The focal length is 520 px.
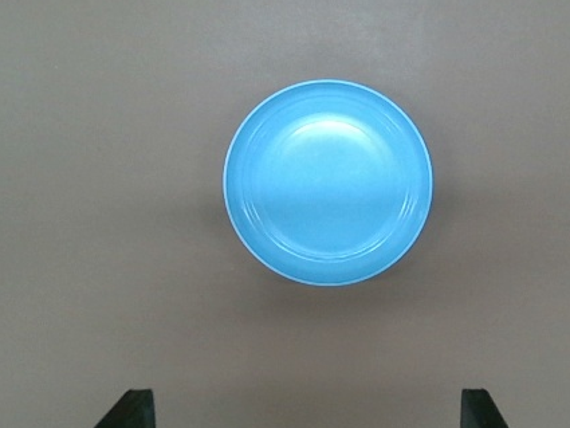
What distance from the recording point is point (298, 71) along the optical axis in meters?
0.493

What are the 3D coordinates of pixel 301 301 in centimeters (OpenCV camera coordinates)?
(1.8, 9.0, 54.0)

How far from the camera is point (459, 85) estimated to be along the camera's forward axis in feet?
1.577

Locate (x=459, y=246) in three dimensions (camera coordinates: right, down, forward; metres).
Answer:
(0.177, 0.033, 0.512)

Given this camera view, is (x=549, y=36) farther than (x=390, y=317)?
No

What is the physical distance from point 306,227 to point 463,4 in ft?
0.849

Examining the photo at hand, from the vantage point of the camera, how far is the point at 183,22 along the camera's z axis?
494 mm

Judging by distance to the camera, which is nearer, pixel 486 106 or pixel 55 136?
pixel 486 106

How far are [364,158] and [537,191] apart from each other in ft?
0.581

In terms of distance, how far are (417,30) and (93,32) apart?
0.305 m

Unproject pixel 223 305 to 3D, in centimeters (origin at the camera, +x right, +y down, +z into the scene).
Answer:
(-6.2, 9.4, 54.9)

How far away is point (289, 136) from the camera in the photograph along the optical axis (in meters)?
0.500

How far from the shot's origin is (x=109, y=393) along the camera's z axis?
0.582 m

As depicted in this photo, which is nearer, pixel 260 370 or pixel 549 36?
pixel 549 36

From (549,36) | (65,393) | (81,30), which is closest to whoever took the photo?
(549,36)

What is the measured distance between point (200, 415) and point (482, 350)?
311 mm

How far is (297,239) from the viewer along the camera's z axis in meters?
0.520

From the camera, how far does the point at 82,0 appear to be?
1.639 feet

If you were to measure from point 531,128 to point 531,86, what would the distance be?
0.131 feet

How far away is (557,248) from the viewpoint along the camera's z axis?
50.3 centimetres

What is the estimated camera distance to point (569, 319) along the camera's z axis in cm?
51.7

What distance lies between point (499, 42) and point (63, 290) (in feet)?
1.642

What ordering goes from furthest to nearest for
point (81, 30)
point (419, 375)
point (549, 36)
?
point (419, 375) → point (81, 30) → point (549, 36)
